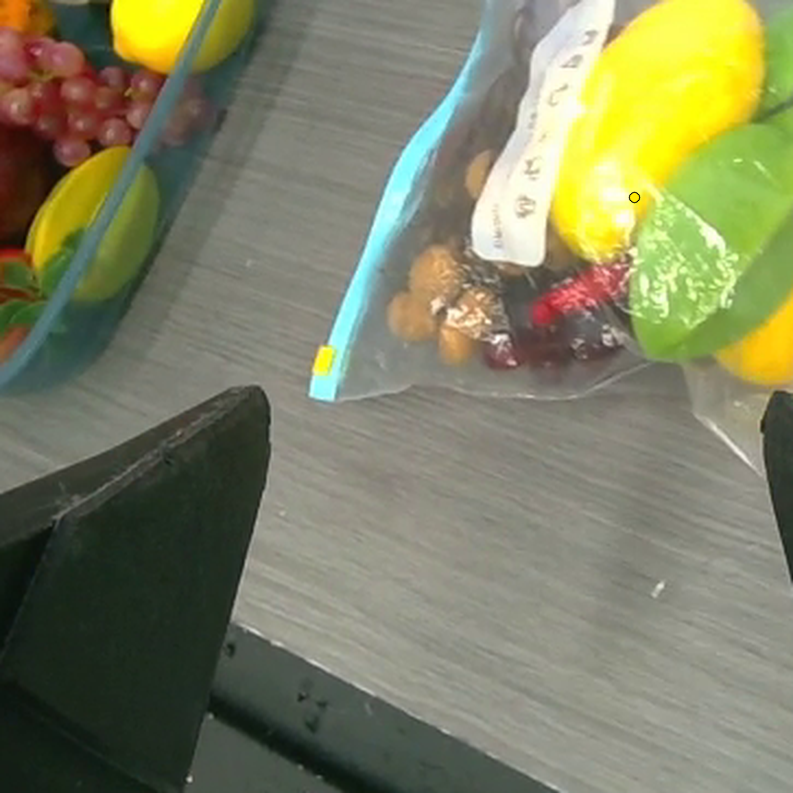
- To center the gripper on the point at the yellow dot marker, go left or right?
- Right.
